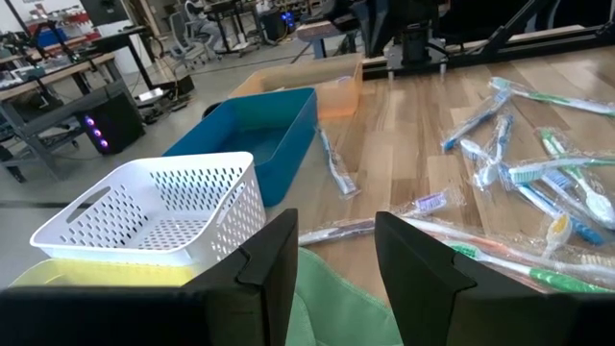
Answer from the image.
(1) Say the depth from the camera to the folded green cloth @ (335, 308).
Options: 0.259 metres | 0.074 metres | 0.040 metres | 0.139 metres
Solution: 0.259 metres
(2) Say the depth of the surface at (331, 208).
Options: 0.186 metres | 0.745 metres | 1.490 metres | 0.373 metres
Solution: 0.373 metres
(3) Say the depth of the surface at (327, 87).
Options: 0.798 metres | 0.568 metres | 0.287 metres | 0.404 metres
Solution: 0.568 metres
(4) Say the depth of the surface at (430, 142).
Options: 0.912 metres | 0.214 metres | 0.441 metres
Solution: 0.441 metres
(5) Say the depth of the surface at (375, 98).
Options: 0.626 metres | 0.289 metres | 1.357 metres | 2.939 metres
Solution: 0.626 metres
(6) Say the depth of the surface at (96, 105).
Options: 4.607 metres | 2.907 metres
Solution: 2.907 metres
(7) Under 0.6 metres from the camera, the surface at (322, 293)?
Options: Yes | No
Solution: Yes
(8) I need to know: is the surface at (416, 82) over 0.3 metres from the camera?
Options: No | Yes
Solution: Yes
